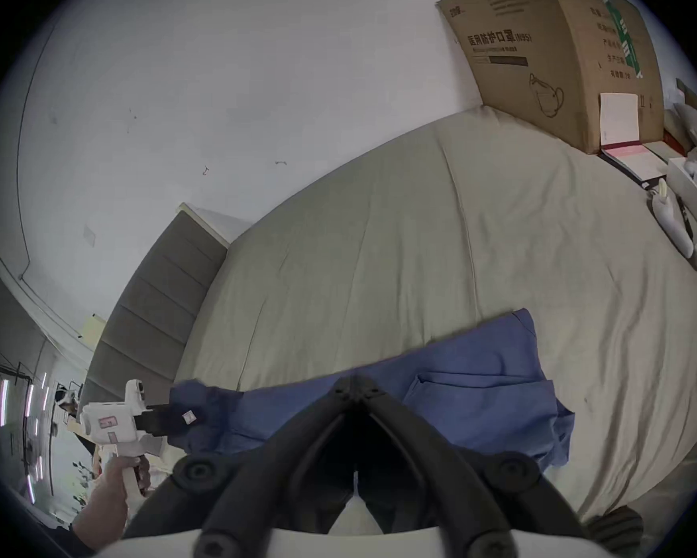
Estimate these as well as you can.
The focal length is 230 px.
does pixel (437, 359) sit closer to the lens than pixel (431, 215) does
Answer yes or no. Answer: Yes
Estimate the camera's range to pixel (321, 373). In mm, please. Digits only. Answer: 347
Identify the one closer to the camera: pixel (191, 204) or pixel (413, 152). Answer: pixel (413, 152)
